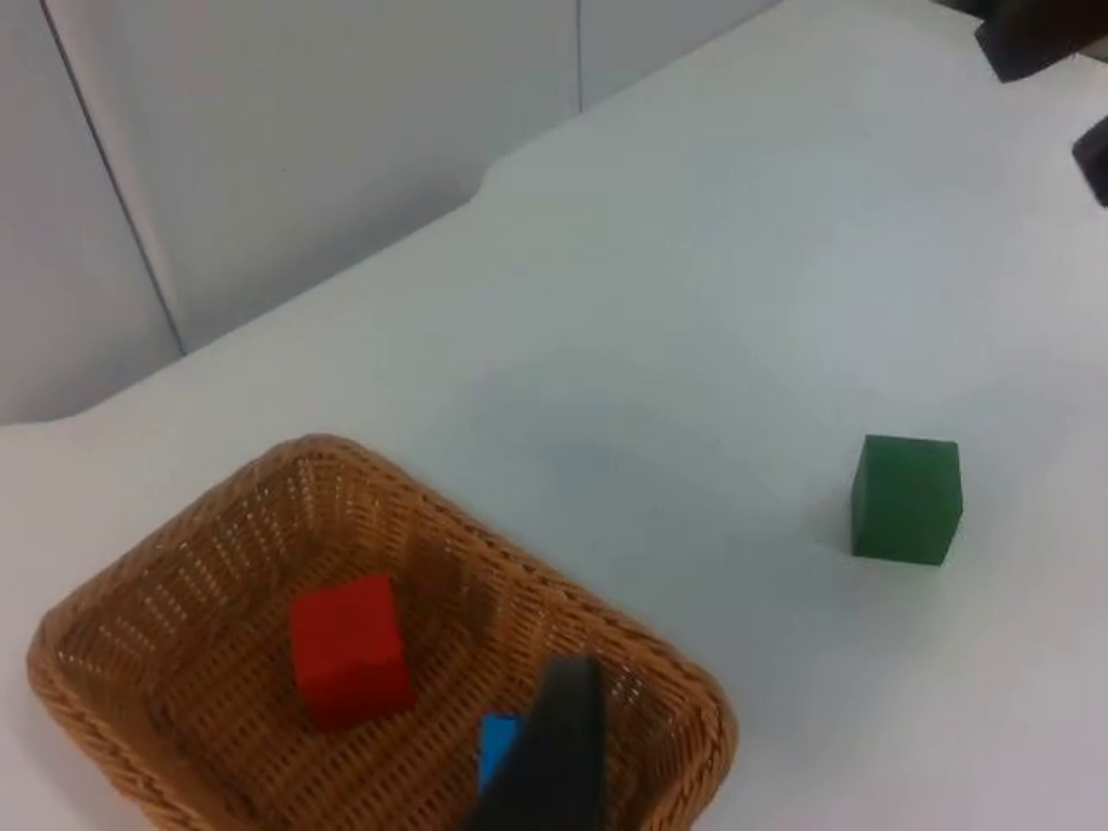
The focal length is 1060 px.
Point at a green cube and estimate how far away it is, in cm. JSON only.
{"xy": [906, 501], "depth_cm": 55.5}
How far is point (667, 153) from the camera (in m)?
0.88
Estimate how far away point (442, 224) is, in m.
0.82
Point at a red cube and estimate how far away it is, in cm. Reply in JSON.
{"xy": [348, 650], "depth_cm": 48.9}
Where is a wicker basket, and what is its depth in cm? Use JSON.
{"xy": [160, 662], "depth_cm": 53.9}
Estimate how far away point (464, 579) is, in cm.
54.1
